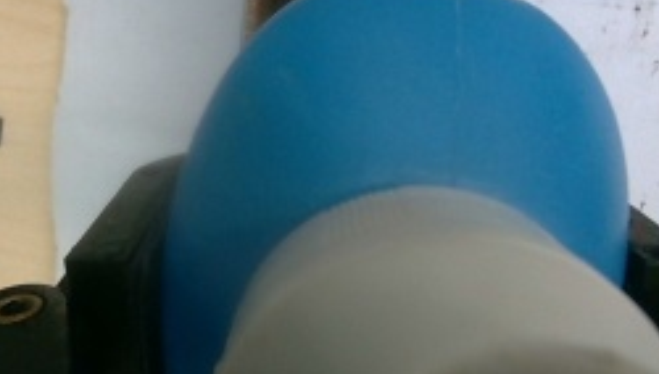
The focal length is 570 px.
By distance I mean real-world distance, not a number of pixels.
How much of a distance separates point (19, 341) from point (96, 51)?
32.8 centimetres

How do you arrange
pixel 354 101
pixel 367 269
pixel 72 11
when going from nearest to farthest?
pixel 367 269
pixel 354 101
pixel 72 11

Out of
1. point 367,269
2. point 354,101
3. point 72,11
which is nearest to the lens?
point 367,269

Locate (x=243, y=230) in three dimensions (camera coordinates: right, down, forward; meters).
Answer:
(-0.012, 0.006, 0.082)

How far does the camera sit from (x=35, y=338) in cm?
7.1

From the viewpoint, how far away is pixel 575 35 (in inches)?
15.08

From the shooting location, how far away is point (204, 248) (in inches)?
3.33

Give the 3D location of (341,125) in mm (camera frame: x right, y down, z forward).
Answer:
(2, -9, 80)

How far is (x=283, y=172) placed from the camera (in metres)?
0.08

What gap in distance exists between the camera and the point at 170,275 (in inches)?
3.51

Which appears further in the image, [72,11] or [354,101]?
[72,11]

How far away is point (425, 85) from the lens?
0.273 ft

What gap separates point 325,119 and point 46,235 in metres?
0.38

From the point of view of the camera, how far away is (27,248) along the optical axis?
39.7 cm

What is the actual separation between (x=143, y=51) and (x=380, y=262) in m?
0.34

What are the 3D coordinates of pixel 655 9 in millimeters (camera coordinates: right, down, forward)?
(215, -118, 382)

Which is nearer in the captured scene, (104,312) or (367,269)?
(367,269)

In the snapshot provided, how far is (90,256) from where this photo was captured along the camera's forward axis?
0.271 ft

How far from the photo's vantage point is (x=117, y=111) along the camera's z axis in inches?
14.55

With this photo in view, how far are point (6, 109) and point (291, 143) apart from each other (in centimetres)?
36.1

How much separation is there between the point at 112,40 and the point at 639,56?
0.35m
